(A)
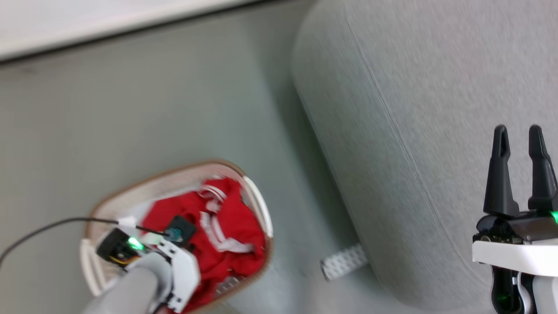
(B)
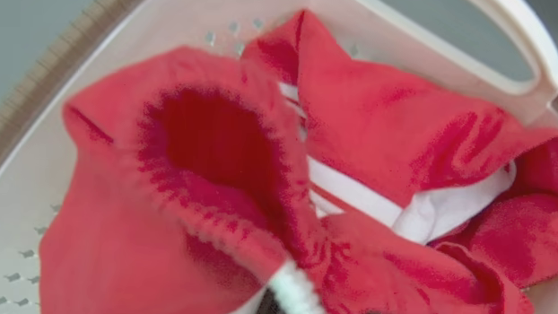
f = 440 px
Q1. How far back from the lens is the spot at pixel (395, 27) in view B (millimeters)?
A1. approximately 209 mm

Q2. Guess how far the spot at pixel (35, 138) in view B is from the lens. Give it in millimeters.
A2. approximately 186 mm

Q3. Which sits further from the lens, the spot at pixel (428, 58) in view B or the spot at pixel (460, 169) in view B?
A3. the spot at pixel (428, 58) in view B

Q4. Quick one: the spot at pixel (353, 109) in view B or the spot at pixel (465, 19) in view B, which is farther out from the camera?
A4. the spot at pixel (465, 19) in view B

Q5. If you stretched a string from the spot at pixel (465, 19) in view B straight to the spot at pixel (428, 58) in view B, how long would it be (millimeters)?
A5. approximately 182 mm

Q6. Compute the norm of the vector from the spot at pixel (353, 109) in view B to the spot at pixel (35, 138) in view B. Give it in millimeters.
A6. approximately 133 mm

